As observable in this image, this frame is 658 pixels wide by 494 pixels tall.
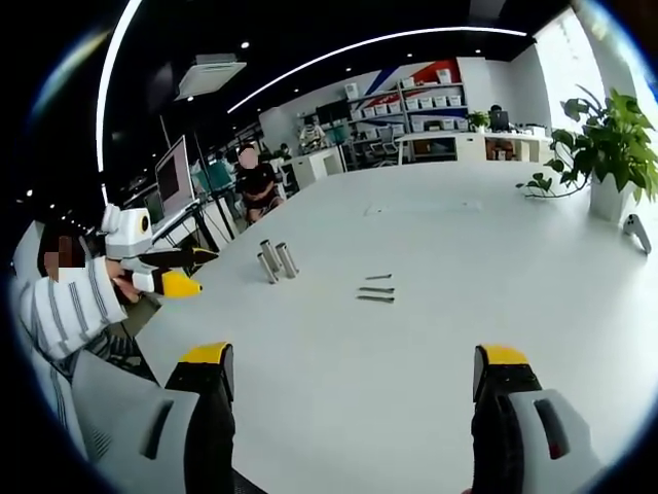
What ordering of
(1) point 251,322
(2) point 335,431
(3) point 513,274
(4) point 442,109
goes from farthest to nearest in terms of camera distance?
(4) point 442,109 > (1) point 251,322 > (3) point 513,274 > (2) point 335,431

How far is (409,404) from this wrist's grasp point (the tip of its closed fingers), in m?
0.103

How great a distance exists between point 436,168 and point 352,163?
4.574 m

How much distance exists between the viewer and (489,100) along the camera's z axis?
10.147ft

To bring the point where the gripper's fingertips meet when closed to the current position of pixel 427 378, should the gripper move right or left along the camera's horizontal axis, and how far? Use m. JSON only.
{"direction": "right", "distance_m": 0.078}

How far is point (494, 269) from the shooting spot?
27.0cm

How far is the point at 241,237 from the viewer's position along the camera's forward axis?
0.682m

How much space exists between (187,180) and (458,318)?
0.809m

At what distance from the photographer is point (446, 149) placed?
3875 millimetres

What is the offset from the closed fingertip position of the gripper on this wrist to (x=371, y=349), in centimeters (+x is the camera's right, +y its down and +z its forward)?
(2.8, 4.7, 10.1)

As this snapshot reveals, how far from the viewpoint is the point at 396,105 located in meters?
4.179

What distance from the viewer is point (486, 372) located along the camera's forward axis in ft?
0.225

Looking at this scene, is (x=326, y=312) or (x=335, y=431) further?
(x=326, y=312)

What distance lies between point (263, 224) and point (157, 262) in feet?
1.658

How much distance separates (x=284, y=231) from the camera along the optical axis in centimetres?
61.2

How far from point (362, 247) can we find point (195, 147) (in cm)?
202.3

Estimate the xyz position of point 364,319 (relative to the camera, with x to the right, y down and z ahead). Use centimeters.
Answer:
(2.7, 8.6, 26.7)

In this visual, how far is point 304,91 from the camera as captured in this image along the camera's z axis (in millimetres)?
4577

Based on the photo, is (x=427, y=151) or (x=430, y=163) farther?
(x=427, y=151)

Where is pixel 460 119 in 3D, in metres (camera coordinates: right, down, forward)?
(2.575, -2.915, 3.666)

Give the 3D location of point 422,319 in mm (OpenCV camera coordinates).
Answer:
(95, 81, 242)

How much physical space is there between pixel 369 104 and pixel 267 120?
9.456ft

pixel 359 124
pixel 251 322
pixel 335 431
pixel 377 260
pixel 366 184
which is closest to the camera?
pixel 335 431

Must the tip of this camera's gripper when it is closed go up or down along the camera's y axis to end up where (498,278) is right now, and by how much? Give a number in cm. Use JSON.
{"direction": "up", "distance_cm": 2.4}

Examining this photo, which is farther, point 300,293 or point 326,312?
point 300,293

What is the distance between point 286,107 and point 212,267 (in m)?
6.190

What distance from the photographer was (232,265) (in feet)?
1.671
